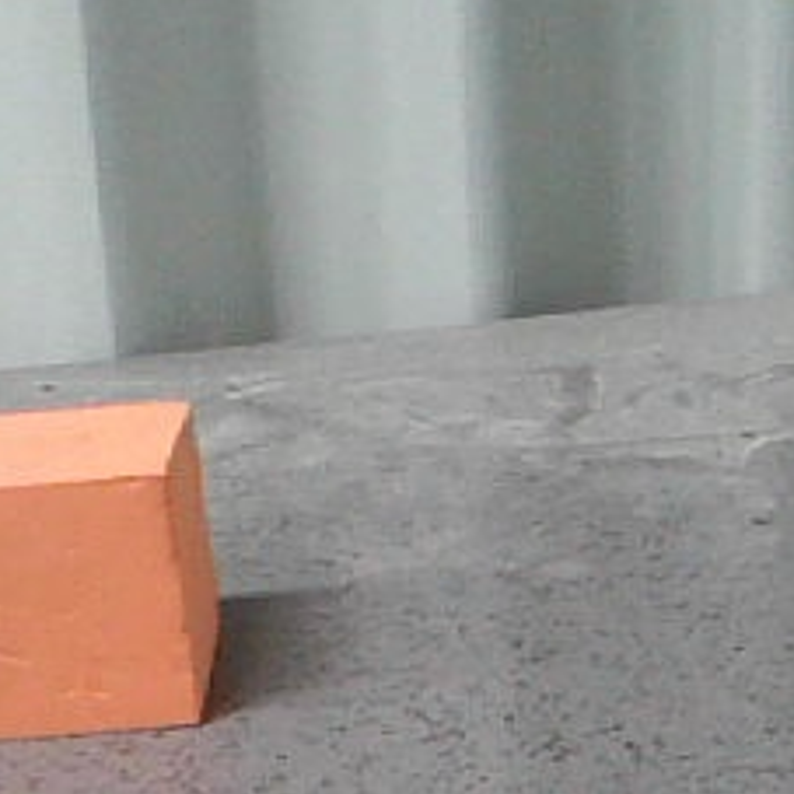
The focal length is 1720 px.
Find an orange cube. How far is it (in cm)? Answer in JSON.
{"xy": [57, 526], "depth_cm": 37.6}
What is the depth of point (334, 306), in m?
0.732
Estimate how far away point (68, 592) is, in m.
0.382
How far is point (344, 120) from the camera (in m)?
0.700
